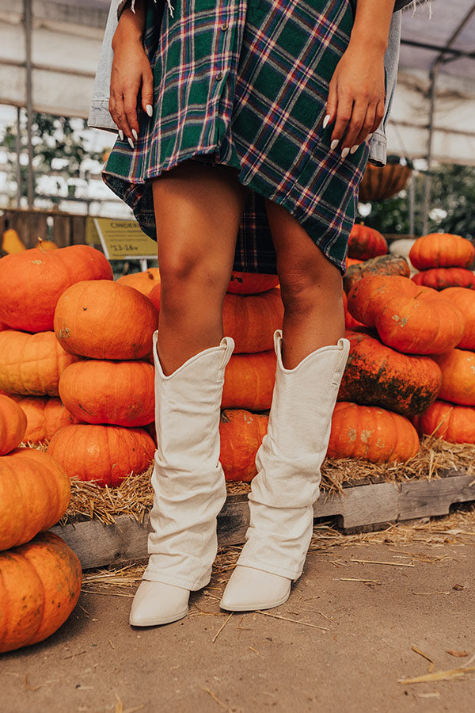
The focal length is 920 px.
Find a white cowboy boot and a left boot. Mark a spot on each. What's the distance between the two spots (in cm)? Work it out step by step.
White cowboy boot: at (184, 484), depth: about 128.1 cm
Left boot: at (287, 479), depth: about 134.6 cm
Difference across the image: about 14.7 cm
Depth difference = 134.6 - 128.1 = 6.5 cm
Total distance = sqrt(difference across the image^2 + depth difference^2) = sqrt(14.7^2 + 6.5^2) = 16.1 cm
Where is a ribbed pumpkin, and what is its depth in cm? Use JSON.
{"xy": [102, 451], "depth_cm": 151.3}
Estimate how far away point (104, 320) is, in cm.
152.9
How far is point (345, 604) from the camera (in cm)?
133.2
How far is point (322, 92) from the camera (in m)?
1.268
